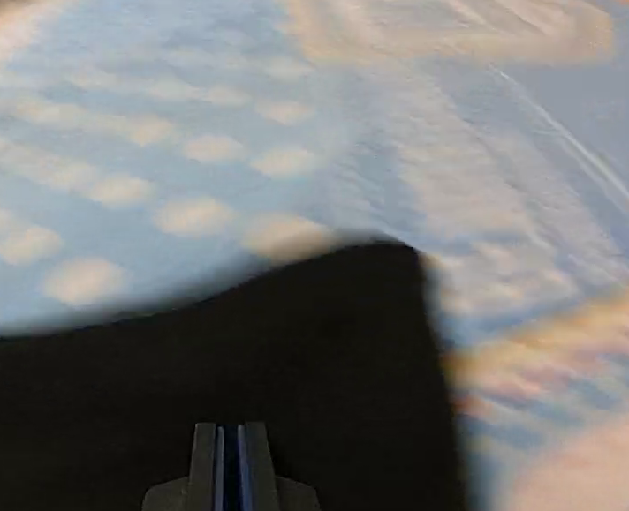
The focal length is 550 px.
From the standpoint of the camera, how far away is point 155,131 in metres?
0.328

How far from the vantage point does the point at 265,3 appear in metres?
0.580

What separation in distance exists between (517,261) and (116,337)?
5.77 inches

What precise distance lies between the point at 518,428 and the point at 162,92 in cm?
34.1

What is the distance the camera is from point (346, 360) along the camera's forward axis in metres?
0.153

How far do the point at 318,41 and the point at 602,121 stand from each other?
0.814 ft

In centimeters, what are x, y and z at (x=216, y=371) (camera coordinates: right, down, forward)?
(-2.9, 3.5, 15.9)

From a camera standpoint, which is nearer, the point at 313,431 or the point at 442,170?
the point at 313,431

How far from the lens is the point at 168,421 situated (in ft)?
0.479

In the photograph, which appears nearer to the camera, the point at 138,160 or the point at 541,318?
the point at 541,318

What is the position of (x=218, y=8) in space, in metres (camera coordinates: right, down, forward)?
(-0.103, -0.296, 0.593)

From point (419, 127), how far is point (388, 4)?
0.997 feet

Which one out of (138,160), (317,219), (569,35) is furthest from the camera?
(569,35)

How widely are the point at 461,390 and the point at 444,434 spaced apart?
0.023 meters

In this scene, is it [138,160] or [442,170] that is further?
[138,160]

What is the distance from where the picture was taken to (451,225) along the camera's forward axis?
0.708 ft

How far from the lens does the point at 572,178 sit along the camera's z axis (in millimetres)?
232

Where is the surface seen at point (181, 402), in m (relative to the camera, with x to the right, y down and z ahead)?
(-0.038, 0.043, 0.150)

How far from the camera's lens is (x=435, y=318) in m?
0.178

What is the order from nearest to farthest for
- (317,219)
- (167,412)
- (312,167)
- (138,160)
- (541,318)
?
(167,412) → (541,318) → (317,219) → (312,167) → (138,160)

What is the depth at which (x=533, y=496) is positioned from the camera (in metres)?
0.123

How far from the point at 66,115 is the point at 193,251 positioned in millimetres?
240

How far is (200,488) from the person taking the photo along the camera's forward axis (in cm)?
8.6
